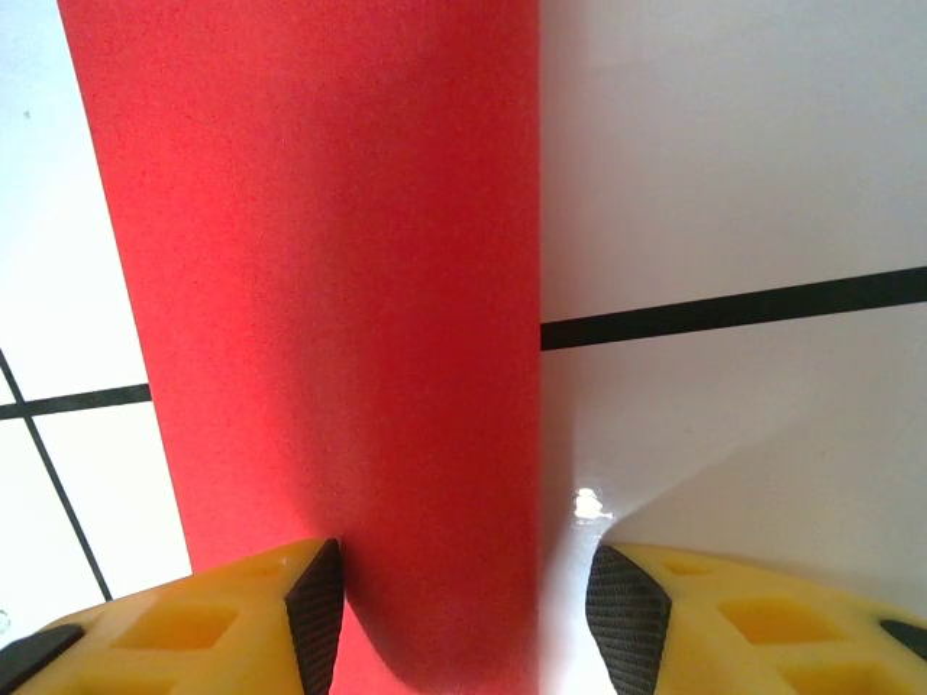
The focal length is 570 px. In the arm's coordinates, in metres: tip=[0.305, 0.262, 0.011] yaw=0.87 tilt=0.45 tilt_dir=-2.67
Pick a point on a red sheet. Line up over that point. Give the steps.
Red sheet: pixel (320, 165)
Going straight down, the gripper lands at: (482, 553)
Offset right in the image ≈ -0.023 m
Offset up in the image ≈ 0.063 m
Image right, in the arm's axes = (cos(yaw), sin(yaw)) = (cos(0.87), sin(0.87)) = (0.645, 0.764)
Image up, in the arm's axes = (-sin(yaw), cos(yaw)) = (-0.764, 0.645)
Move = offset right * image right + offset up * image up = -0.023 * (0.645, 0.764) + 0.063 * (-0.764, 0.645) = (-0.063, 0.023) m
Goal = tip + move = (0.305, 0.262) + (-0.063, 0.023) = (0.242, 0.285) m
Length of the move = sqrt((-0.063)^2 + 0.023^2) = 0.067 m
Lined up before moving (within 0.02 m)? 0.067 >= 0.02, so no
